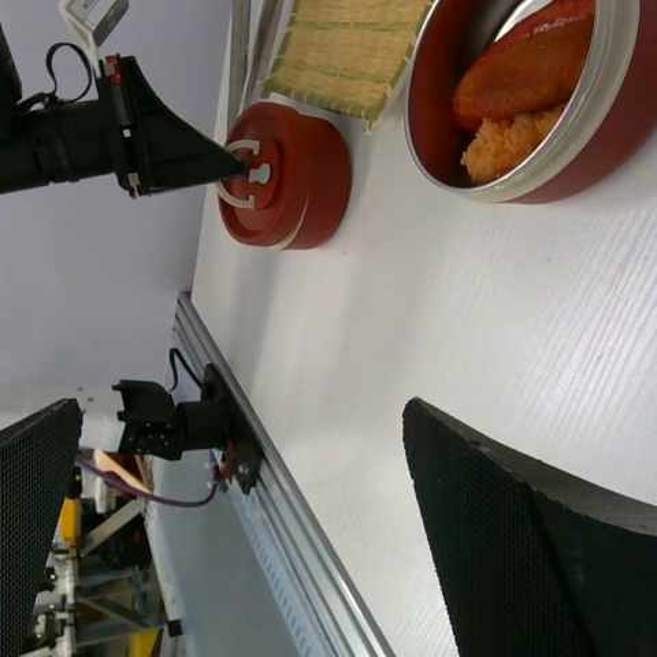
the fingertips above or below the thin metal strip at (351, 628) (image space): Above.
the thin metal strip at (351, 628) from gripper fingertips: 39 cm.
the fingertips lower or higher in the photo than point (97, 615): Higher.
